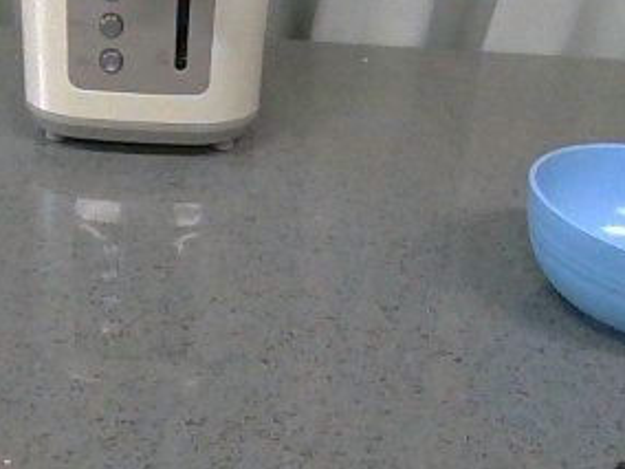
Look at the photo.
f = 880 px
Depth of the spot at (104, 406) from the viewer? 33.4cm
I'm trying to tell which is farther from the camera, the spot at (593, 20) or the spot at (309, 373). the spot at (593, 20)
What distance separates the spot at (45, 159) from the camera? 54.2cm
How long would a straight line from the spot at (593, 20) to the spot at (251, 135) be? 41.5cm
